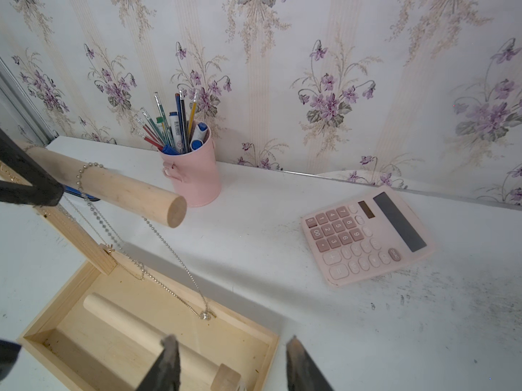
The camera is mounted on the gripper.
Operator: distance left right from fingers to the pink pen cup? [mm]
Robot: 64 millimeters to the left
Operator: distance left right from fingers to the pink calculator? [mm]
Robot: 199 millimeters to the right
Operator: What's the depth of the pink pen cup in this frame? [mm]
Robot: 397 millimeters
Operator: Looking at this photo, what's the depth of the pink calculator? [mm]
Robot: 354 millimeters
